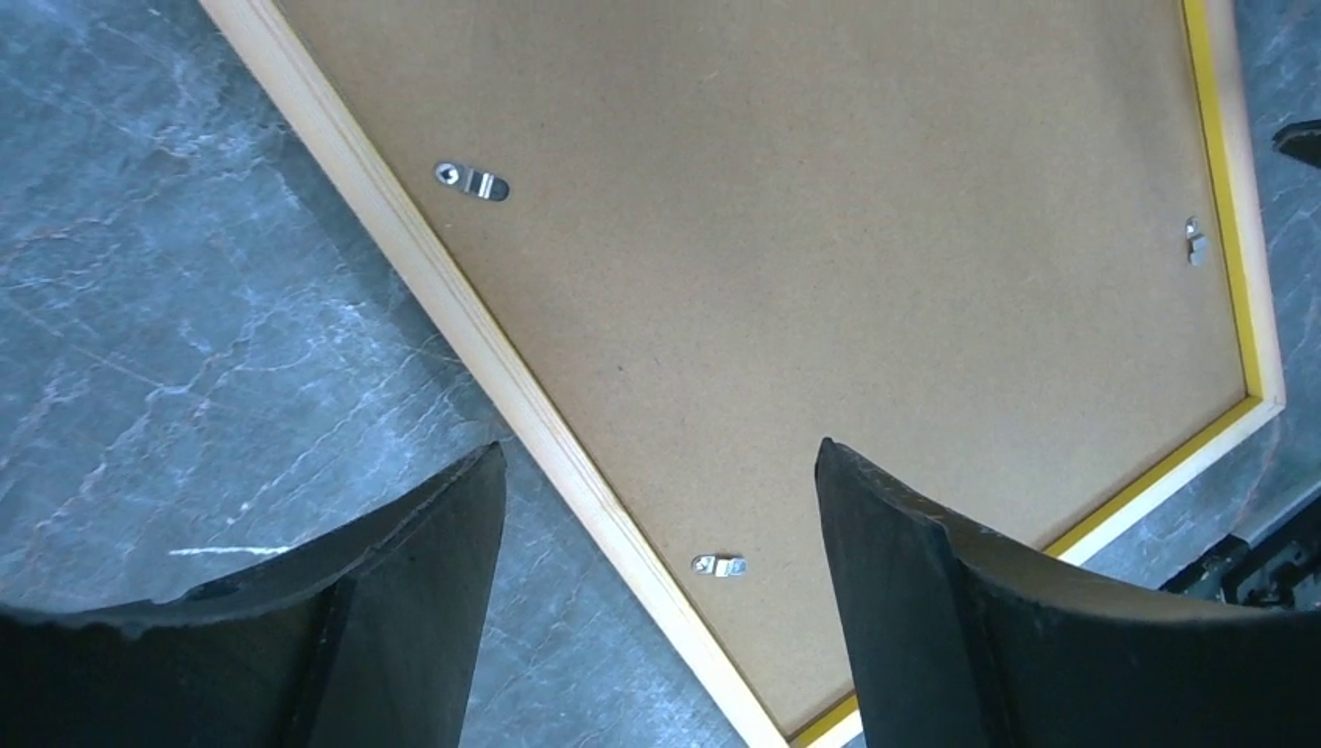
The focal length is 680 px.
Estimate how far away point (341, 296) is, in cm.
22.2
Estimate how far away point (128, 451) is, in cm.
21.4
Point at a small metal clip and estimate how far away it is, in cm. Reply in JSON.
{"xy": [469, 179], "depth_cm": 21.8}
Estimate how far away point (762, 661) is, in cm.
30.9
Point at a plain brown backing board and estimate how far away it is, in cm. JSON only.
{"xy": [832, 234], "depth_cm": 25.7}
